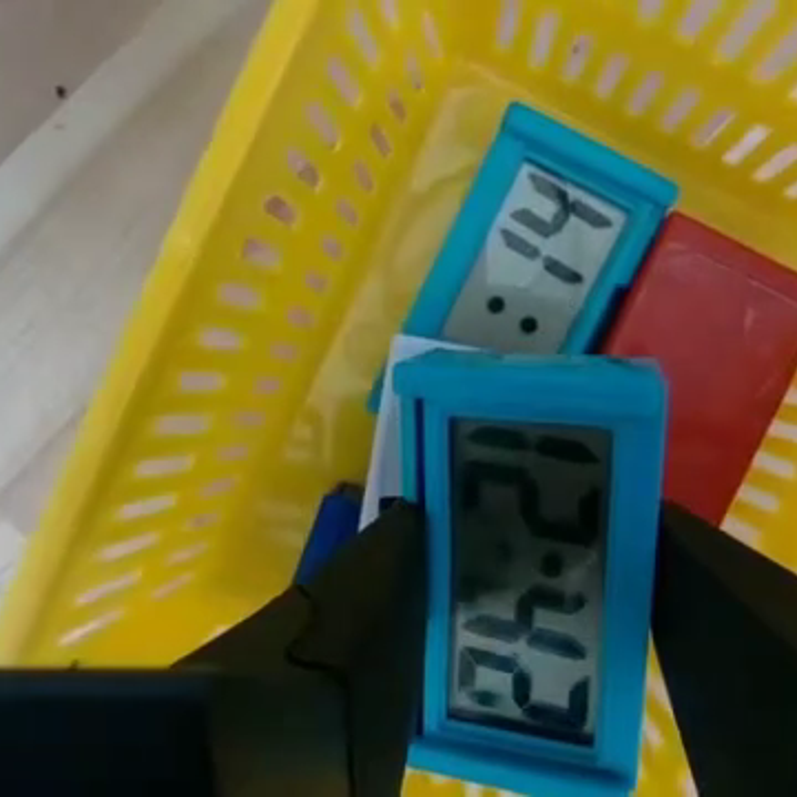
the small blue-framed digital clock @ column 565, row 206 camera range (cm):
12.4
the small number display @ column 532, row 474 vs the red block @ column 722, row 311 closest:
small number display
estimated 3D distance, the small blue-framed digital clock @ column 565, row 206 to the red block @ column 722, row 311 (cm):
3.2
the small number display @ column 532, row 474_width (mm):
21
